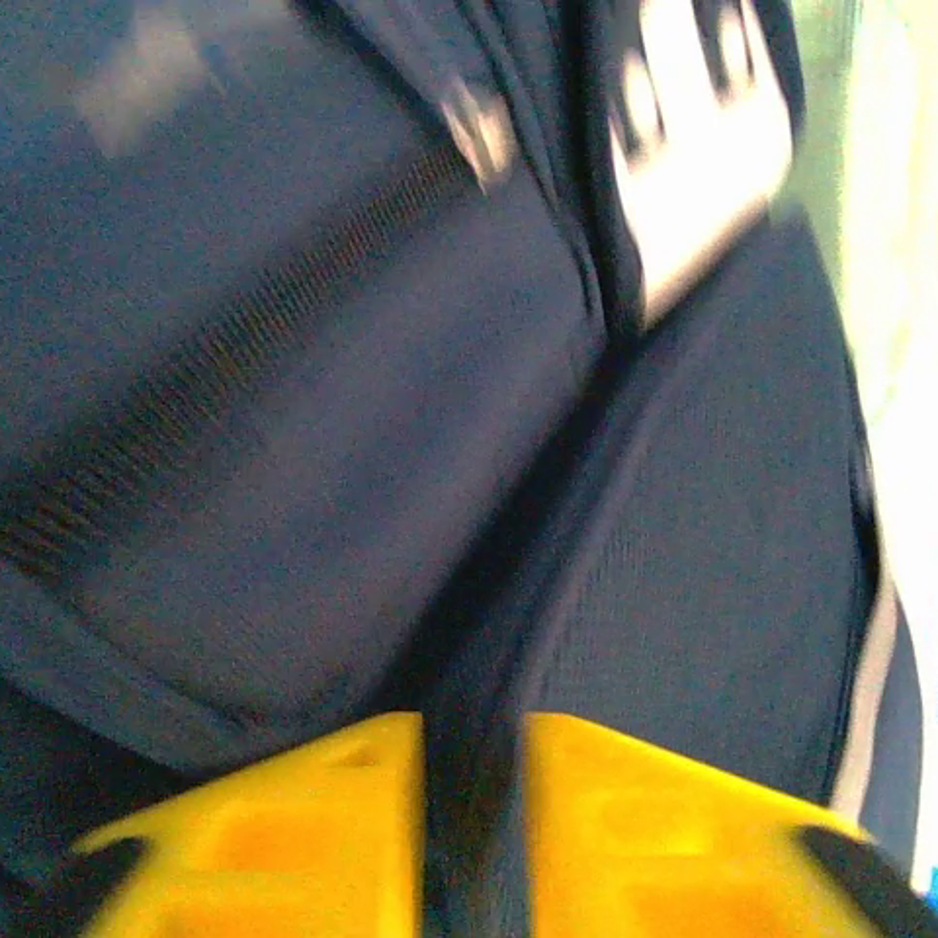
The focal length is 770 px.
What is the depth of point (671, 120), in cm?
16.2
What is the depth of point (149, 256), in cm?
7.8
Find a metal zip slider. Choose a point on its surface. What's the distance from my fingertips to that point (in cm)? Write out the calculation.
Where the fingertips would meet: pixel (473, 753), depth ≈ 9.4 cm
Metal zip slider: pixel (479, 122), depth ≈ 11.7 cm
Ahead = object depth - fingertip depth = 11.7 - 9.4 = 2.3 cm
Right of the fingertips ≈ 0.1 cm
Down from the fingertips ≈ -8.8 cm
Straight-line distance = √(ahead² + right² + down²) = √(2.3² + 0.1² + (-8.8)²) = 9.1 cm
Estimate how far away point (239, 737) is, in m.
0.084
